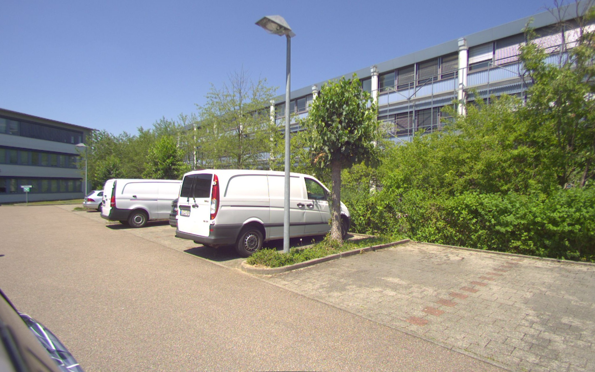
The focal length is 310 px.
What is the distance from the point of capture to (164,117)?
109ft

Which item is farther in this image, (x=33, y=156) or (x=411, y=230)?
(x=33, y=156)

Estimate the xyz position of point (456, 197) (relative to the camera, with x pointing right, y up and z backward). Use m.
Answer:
(4.58, -0.33, -8.63)

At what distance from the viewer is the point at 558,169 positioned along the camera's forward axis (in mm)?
7397

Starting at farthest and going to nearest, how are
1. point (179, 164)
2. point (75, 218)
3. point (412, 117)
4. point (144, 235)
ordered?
point (412, 117)
point (75, 218)
point (179, 164)
point (144, 235)

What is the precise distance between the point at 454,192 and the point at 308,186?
429cm

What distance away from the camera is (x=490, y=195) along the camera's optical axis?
758cm

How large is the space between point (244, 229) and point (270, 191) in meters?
1.07

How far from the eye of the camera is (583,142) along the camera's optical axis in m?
8.60

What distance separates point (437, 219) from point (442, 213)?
0.77ft

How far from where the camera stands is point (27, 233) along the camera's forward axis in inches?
432

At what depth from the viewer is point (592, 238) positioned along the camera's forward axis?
5967 millimetres

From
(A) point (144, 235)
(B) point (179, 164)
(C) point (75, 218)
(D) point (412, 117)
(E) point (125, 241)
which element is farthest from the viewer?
(D) point (412, 117)

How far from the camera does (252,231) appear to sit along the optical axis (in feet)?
21.7

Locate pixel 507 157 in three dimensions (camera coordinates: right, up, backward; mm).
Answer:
(5174, 638, -7471)

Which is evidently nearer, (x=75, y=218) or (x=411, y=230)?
(x=411, y=230)

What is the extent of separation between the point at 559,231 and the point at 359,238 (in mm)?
4645

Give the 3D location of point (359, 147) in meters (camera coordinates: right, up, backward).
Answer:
(1.48, 0.81, -6.89)

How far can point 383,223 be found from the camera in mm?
9299

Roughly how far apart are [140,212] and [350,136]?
9.31 m

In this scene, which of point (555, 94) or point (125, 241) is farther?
point (125, 241)

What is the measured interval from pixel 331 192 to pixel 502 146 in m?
4.46

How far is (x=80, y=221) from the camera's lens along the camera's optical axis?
15.2 metres
